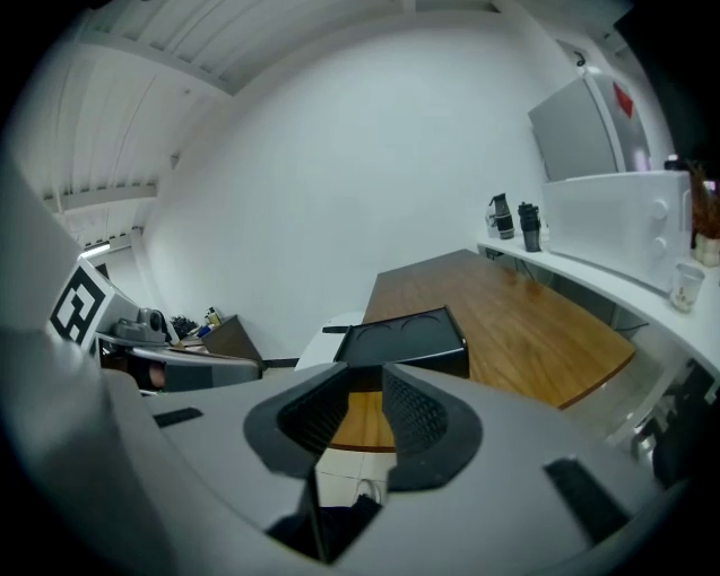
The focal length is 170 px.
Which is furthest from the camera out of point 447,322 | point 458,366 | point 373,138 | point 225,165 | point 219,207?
point 219,207

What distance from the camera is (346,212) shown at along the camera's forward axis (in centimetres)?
100.8

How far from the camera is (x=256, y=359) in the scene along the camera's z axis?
1684mm

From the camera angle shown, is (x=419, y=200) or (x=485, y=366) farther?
(x=419, y=200)

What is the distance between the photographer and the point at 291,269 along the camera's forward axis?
123.7 centimetres

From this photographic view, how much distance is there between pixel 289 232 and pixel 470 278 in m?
1.129

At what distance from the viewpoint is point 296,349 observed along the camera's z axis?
1.547 meters

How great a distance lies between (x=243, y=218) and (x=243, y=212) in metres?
0.046

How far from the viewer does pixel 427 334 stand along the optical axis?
11.88 inches

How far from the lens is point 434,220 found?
0.920 metres

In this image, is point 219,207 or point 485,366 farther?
point 219,207

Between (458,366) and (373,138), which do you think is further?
(373,138)

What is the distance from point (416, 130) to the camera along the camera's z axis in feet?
2.430

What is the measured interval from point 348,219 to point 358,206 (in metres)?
0.105

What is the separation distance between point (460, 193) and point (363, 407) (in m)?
1.103

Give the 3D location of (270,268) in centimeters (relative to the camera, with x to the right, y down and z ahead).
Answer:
(-71.5, -15.5, 127.3)

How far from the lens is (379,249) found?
3.451 feet

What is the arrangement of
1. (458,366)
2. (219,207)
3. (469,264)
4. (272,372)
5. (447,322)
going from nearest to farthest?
(458,366) < (447,322) < (469,264) < (219,207) < (272,372)

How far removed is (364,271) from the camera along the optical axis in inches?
44.29

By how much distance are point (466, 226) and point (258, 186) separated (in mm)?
1457

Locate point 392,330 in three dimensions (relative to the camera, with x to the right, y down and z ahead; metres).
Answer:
(0.070, 0.091, 0.357)

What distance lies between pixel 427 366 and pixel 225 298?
2.008 m

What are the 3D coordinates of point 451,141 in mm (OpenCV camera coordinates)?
(527, -839, 723)
